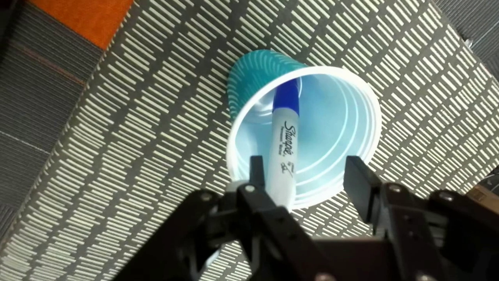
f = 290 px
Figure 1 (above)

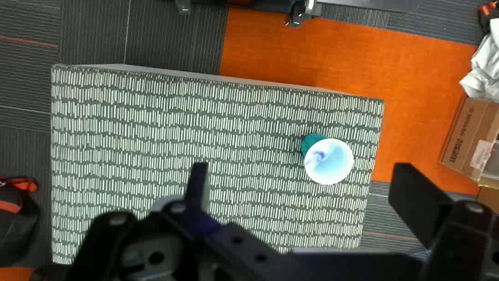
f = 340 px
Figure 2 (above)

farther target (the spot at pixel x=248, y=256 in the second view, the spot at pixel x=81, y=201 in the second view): The spot at pixel x=81, y=201 in the second view
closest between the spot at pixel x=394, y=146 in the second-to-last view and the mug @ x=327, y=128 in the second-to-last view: The mug @ x=327, y=128 in the second-to-last view
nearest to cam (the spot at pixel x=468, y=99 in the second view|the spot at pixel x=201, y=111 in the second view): The spot at pixel x=201, y=111 in the second view
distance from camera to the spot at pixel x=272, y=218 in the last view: 827 millimeters
